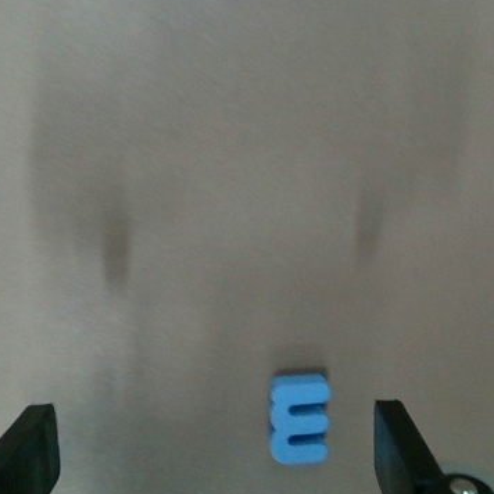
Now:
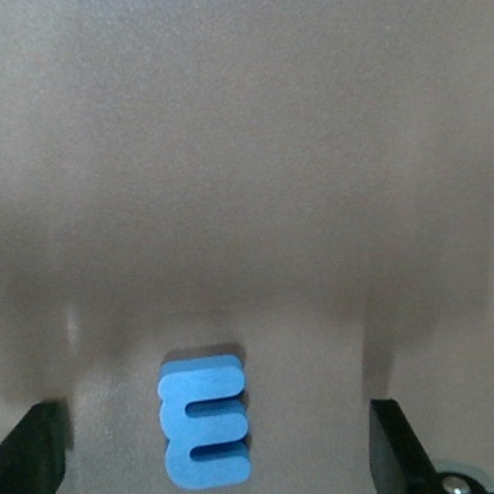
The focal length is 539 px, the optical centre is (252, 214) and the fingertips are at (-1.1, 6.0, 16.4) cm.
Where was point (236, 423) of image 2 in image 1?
[321, 421]
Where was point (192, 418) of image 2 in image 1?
[292, 416]
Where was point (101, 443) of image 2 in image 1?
[222, 425]
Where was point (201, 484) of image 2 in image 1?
[293, 461]
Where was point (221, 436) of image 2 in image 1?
[309, 429]
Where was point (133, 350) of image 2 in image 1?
[244, 362]
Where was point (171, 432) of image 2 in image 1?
[277, 424]
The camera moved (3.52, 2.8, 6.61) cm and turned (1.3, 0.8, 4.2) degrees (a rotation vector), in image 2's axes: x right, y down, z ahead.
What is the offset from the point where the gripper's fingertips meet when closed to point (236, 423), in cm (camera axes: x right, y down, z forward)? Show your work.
In image 1: (321, 421)
Lens distortion: small
With the camera's turn undone = (321, 421) rotated by (-1.3, -0.8, -4.2) degrees = (329, 429)
Shift in x = 329 - 236 = 93 px
Pixels from centre = 329 - 252 = 77 px
Depth = (focal length * move right - pixels from centre * move ahead) / shift = (539 * 3.52 - 77 * 6.61) / 93 = (1897.28 - 508.97) / 93 = 1388.31 / 93 = 14.9 cm
Right of the camera = (x - centre x) * depth / focal length = (236 - 252) * 14.9 / 539 = -0.4 cm
Down from the camera = (y - centre y) * depth / focal length = (423 - 214) * 14.9 / 539 = 5.8 cm
Offset = (right, down, depth) - fingertips = (-0.4, 5.8, 14.9) - (-1.1, 6.0, 16.4) = (0.7, -0.2, -1.5) cm
Would the fingertips close on that exact spot? yes
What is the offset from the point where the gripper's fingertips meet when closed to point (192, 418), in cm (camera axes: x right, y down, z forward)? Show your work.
In image 1: (292, 416)
Lens distortion: small
With the camera's turn undone = (292, 416) rotated by (-1.3, -0.8, -4.2) degrees = (300, 427)
Shift in x = 300 - 192 = 108 px
Pixels from centre = 300 - 252 = 48 px
Depth = (focal length * move right - pixels from centre * move ahead) / shift = (539 * 3.52 - 48 * 6.61) / 108 = (1897.28 - 317.28) / 108 = 1580 / 108 = 14.6 cm
Right of the camera = (x - centre x) * depth / focal length = (192 - 252) * 14.6 / 539 = -1.6 cm
Down from the camera = (y - centre y) * depth / focal length = (418 - 214) * 14.6 / 539 = 5.5 cm
Offset = (right, down, depth) - fingertips = (-1.6, 5.5, 14.6) - (-1.1, 6.0, 16.4) = (-0.5, -0.5, -1.8) cm
Would the fingertips close on that exact spot? yes
